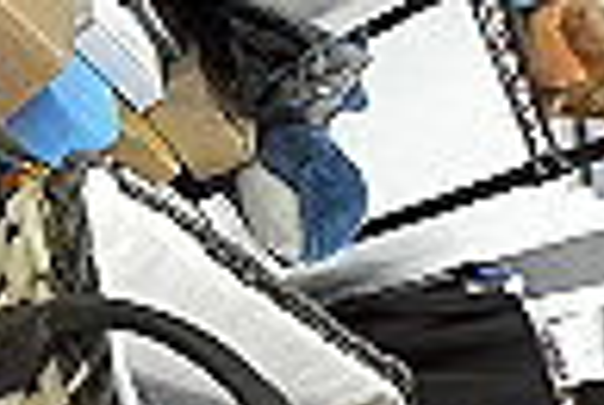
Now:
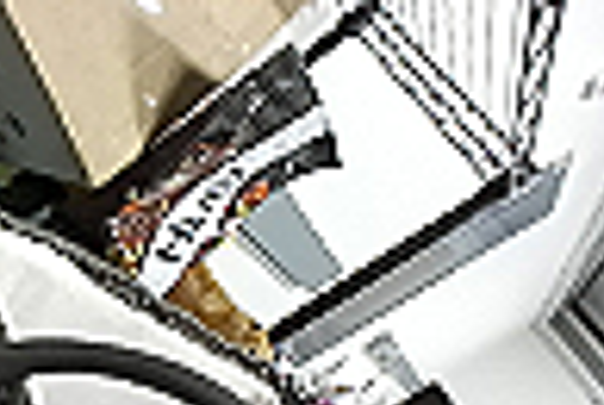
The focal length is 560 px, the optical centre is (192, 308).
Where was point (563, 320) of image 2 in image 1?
out of view
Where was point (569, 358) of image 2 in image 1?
out of view
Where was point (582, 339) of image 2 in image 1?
out of view
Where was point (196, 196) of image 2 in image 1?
out of view
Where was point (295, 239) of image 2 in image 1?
out of view
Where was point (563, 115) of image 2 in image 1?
out of view
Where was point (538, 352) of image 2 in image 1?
out of view
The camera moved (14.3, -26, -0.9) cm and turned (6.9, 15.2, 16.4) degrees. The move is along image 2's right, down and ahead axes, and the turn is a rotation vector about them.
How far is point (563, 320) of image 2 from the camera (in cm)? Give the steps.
Match in image 1: out of view, so can't triangulate
Estimated depth ≈ 370.0 cm
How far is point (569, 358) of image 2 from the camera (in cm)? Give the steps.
Match in image 1: out of view, so can't triangulate
Estimated depth ≈ 362.2 cm
